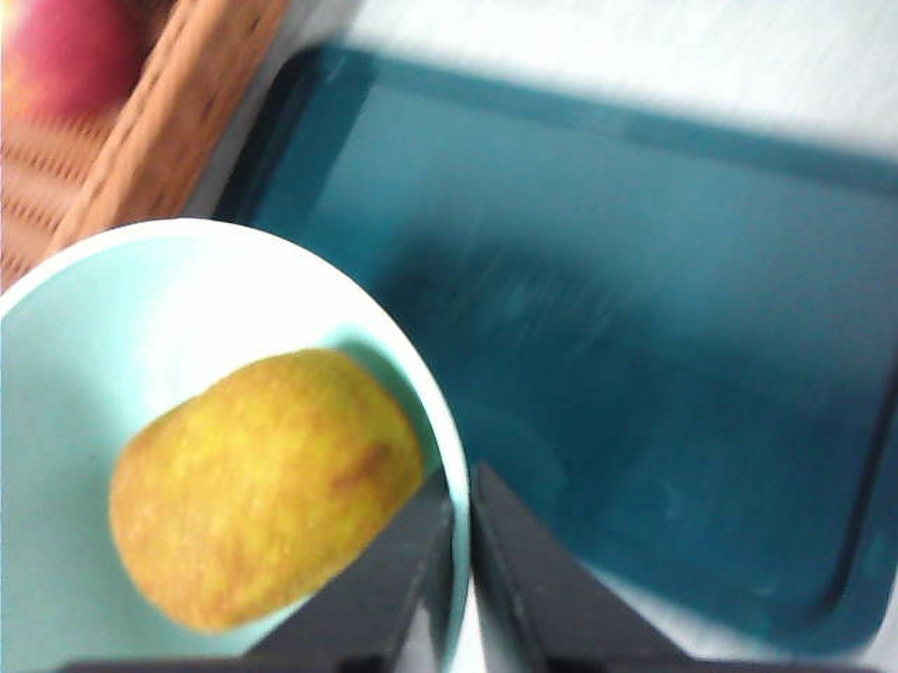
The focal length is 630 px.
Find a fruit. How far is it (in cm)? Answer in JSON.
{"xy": [257, 490], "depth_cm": 12.1}
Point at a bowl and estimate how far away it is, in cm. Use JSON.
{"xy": [142, 314], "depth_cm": 14.3}
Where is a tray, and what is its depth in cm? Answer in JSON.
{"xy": [647, 304], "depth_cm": 22.1}
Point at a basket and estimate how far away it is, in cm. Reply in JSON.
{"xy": [135, 182], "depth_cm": 21.9}
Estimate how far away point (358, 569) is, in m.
0.084
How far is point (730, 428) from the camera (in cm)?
20.5
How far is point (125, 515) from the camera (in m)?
0.129
